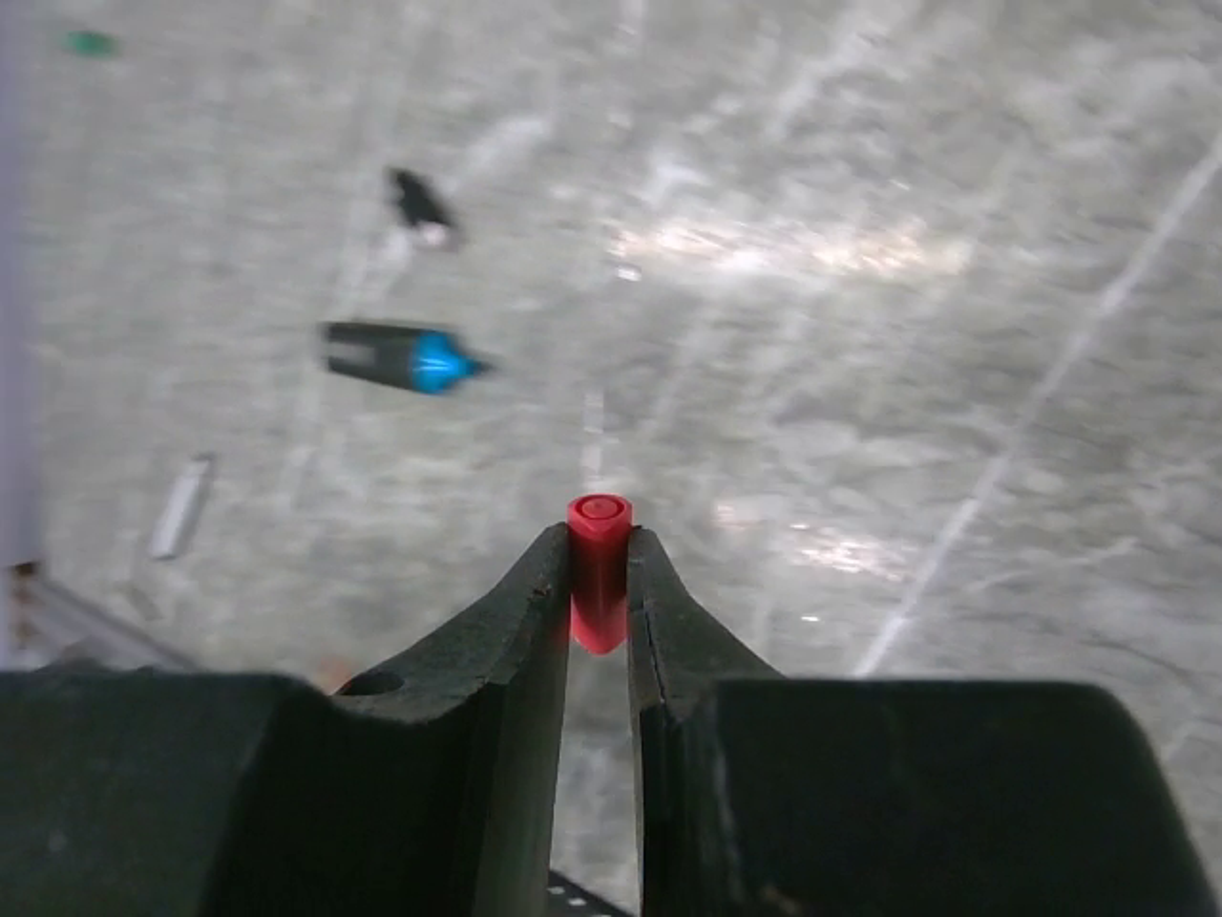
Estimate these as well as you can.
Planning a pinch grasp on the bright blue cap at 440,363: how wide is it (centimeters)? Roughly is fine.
3 centimeters

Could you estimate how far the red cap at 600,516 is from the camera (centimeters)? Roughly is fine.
Roughly 14 centimeters from the viewpoint.

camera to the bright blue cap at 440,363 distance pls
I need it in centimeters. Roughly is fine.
I'd say 31 centimeters.

